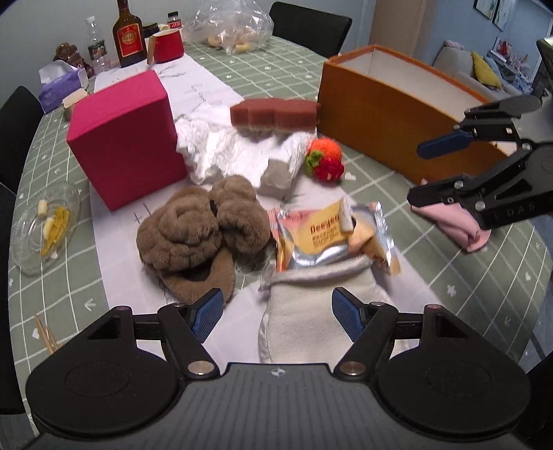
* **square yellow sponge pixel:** can't see any square yellow sponge
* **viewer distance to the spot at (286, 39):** 725 millimeters
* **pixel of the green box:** not visible
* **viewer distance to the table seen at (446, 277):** 246 millimeters
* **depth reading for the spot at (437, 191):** 157 millimeters
